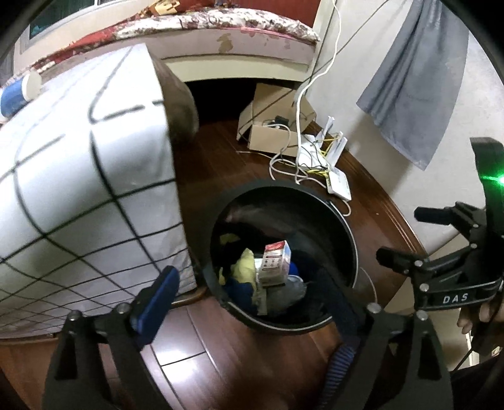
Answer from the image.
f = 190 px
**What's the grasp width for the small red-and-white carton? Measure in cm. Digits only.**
6.1

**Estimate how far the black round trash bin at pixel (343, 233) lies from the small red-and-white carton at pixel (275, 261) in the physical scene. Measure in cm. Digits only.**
15.9

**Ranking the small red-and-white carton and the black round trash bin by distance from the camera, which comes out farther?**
small red-and-white carton

